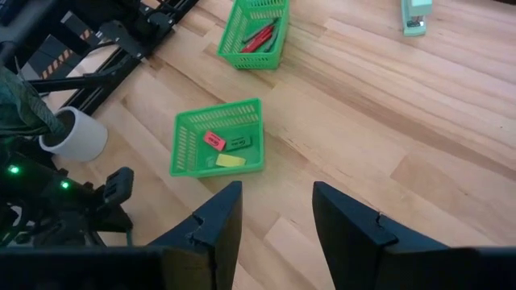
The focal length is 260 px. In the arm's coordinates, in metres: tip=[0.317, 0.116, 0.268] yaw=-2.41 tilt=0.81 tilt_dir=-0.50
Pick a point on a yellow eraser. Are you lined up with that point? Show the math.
Yellow eraser: pixel (222, 158)
Where the gripper would land if lowered straight down: (331, 236)
Error right in the picture ~ -0.163 m
Error up in the picture ~ 0.129 m
Picture right, in the arm's axes = (cos(yaw), sin(yaw)) = (cos(-2.41), sin(-2.41)) = (-0.744, -0.668)
Picture up, in the arm's axes = (-sin(yaw), cos(yaw)) = (0.668, -0.744)
Move = error right * picture right + error up * picture up = -0.163 * (-0.744, -0.668) + 0.129 * (0.668, -0.744) = (0.207, 0.013) m
Goal = tip + move = (0.317, 0.116) + (0.207, 0.013) = (0.524, 0.129) m
Distance to move = sqrt(0.207**2 + 0.013**2) = 0.207 m
Lined up (within 0.02 m)? 0.207 >= 0.02, so no
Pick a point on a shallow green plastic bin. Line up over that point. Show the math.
Shallow green plastic bin: pixel (231, 119)
Where the gripper would land if lowered straight down: (331, 236)
Error right in the picture ~ -0.144 m
Error up in the picture ~ 0.193 m
Picture right, in the arm's axes = (cos(yaw), sin(yaw)) = (cos(-2.41), sin(-2.41)) = (-0.744, -0.668)
Picture up, in the arm's axes = (-sin(yaw), cos(yaw)) = (0.668, -0.744)
Move = error right * picture right + error up * picture up = -0.144 * (-0.744, -0.668) + 0.193 * (0.668, -0.744) = (0.236, -0.047) m
Goal = tip + move = (0.317, 0.116) + (0.236, -0.047) = (0.553, 0.069) m
Distance to move = sqrt(0.236**2 + (-0.047)**2) = 0.241 m
Lined up to begin with (within 0.02 m)? 0.241 >= 0.02, so no
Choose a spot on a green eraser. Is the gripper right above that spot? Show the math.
Green eraser: pixel (237, 143)
Where the gripper would land if lowered straight down: (331, 236)
Error right in the picture ~ -0.140 m
Error up in the picture ~ 0.155 m
Picture right, in the arm's axes = (cos(yaw), sin(yaw)) = (cos(-2.41), sin(-2.41)) = (-0.744, -0.668)
Picture up, in the arm's axes = (-sin(yaw), cos(yaw)) = (0.668, -0.744)
Move = error right * picture right + error up * picture up = -0.140 * (-0.744, -0.668) + 0.155 * (0.668, -0.744) = (0.208, -0.022) m
Goal = tip + move = (0.317, 0.116) + (0.208, -0.022) = (0.525, 0.094) m
Distance to move = sqrt(0.208**2 + (-0.022)**2) = 0.209 m
Lined up (within 0.02 m)? 0.209 >= 0.02, so no
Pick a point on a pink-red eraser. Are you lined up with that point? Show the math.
Pink-red eraser: pixel (214, 140)
Where the gripper would land if lowered straight down: (331, 236)
Error right in the picture ~ -0.182 m
Error up in the picture ~ 0.164 m
Picture right, in the arm's axes = (cos(yaw), sin(yaw)) = (cos(-2.41), sin(-2.41)) = (-0.744, -0.668)
Picture up, in the arm's axes = (-sin(yaw), cos(yaw)) = (0.668, -0.744)
Move = error right * picture right + error up * picture up = -0.182 * (-0.744, -0.668) + 0.164 * (0.668, -0.744) = (0.245, 0.000) m
Goal = tip + move = (0.317, 0.116) + (0.245, 0.000) = (0.562, 0.116) m
Distance to move = sqrt(0.245**2 + 0.000**2) = 0.245 m
Lined up (within 0.02 m)? 0.245 >= 0.02, so no
